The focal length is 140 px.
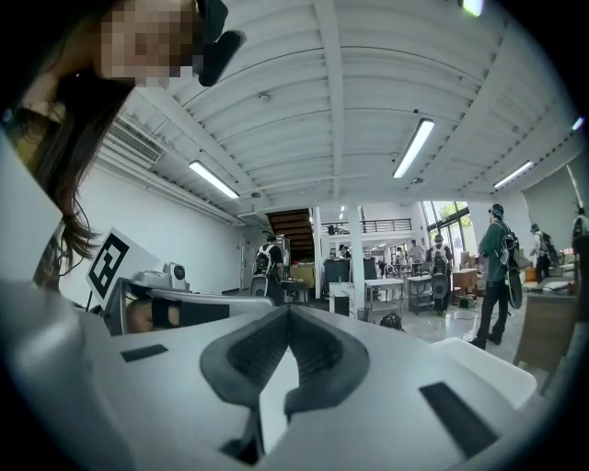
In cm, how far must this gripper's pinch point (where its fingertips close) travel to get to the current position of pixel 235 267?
465.1

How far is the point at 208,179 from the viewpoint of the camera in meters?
1.934

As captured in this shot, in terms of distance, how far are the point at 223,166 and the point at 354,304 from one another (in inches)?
131.26

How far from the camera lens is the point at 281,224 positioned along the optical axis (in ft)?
13.608

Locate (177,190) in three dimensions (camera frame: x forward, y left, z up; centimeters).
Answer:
(203.9, 209.3, 85.4)

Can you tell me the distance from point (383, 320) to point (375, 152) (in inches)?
99.82

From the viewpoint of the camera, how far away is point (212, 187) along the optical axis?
2.688 m

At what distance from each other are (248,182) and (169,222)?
179.7cm

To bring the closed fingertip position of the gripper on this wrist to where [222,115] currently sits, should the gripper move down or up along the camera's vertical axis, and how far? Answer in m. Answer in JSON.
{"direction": "up", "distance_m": 1.499}

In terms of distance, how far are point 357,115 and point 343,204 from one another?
197.6cm

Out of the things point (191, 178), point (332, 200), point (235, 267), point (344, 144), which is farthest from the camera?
point (235, 267)

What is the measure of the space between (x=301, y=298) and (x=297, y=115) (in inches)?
129.65

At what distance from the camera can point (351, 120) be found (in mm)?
1339

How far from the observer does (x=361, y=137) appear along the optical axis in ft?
5.147

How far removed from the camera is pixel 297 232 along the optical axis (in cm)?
428.4

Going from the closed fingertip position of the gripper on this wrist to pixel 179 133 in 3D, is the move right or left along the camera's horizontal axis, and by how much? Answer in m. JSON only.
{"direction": "left", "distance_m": 1.513}

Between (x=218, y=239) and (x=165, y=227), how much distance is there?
1.580 meters

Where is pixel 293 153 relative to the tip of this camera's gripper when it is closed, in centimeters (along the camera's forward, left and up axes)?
(185.0, -3.0, 136.4)

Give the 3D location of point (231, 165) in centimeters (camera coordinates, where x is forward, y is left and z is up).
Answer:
(201.2, 98.4, 118.5)

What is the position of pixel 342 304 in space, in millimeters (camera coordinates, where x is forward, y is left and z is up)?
(2235, -907, -1199)

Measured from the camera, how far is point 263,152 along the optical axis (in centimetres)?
191.0

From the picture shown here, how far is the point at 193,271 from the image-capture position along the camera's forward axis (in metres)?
2.774

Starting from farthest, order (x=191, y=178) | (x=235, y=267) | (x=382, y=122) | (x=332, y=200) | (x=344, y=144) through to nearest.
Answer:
(x=235, y=267) → (x=332, y=200) → (x=191, y=178) → (x=344, y=144) → (x=382, y=122)

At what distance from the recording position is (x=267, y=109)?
1.236 meters

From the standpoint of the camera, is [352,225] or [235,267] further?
[235,267]

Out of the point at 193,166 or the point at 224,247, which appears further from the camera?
the point at 224,247

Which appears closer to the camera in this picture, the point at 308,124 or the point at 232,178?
the point at 308,124
